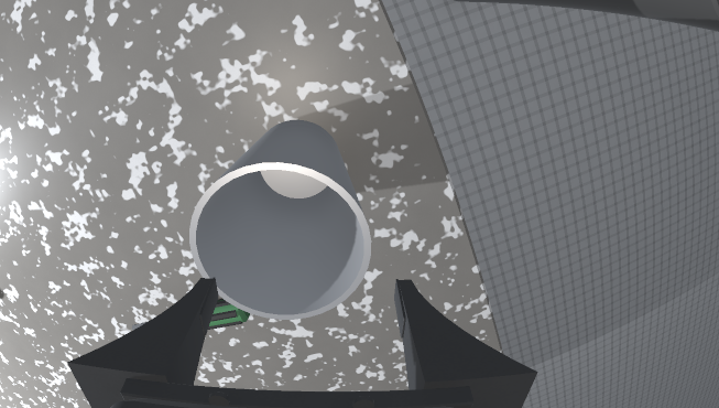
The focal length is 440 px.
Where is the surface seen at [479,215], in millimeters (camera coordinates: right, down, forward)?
(343, 33, 1220)

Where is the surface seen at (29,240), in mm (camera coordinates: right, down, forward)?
(-272, 31, 289)

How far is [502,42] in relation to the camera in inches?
39.69

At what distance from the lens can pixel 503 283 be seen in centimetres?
133.5

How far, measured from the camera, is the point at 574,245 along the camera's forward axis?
4.223 feet

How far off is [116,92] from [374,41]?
0.167 metres

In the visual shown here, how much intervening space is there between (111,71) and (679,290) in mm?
1932

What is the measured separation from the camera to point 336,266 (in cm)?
21.0

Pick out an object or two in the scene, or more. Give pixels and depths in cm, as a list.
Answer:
- cup (283,226): 25.3 cm

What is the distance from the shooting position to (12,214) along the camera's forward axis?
0.277 m

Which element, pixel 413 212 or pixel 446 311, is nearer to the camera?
pixel 413 212

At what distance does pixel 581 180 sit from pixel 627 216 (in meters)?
0.252

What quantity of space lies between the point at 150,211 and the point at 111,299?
0.100 m

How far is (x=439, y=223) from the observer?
0.299m

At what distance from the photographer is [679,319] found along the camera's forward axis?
1503mm

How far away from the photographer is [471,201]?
3.932ft
